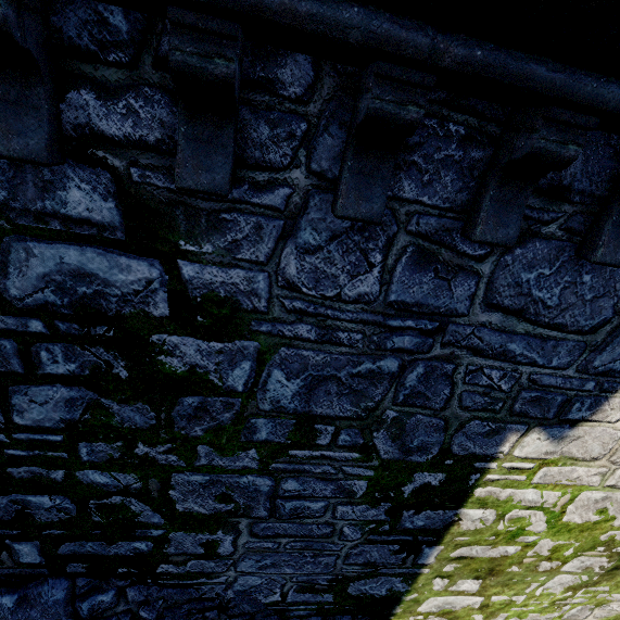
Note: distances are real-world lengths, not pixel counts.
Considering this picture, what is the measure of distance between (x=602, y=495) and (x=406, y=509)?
2619 millimetres

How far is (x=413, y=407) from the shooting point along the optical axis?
343 centimetres

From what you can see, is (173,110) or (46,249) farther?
(46,249)

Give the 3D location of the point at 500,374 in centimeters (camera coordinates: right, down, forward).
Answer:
(181, 61, 332)

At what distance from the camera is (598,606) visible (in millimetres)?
6267

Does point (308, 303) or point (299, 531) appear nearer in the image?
point (308, 303)

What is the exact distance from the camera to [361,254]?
2.61 metres

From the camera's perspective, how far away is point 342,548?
454 centimetres

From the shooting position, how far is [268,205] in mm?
2375

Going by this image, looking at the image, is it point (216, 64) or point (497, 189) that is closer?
point (216, 64)

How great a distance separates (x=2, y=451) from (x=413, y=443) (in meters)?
3.96

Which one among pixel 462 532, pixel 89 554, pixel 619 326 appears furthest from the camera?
pixel 462 532

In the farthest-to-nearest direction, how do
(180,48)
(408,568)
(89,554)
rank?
(408,568)
(89,554)
(180,48)

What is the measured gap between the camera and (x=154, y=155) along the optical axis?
2.16 metres

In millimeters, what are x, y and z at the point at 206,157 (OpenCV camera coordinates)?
(-611, -899, 2056)

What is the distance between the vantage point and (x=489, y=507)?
440 cm

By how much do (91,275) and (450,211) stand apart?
262 cm

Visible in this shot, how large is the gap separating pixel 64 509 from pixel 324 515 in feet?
9.28

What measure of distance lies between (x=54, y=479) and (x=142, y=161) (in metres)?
3.26

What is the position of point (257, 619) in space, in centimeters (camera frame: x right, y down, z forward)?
(-78, 463, 518)

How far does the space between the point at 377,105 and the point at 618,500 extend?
587 cm

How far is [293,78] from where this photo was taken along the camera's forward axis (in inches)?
80.5

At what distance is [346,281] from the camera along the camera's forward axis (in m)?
2.70
